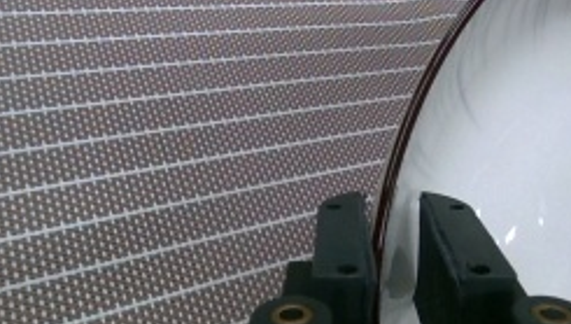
pixel [481, 213] depth from viewpoint (centimeters):
13
pixel [269, 38] farther than pixel [453, 171] by (centimeters):
8
farther item, pixel [534, 250] vs pixel [541, 313]:
pixel [534, 250]
pixel [325, 131] depth value (centimeters):
18
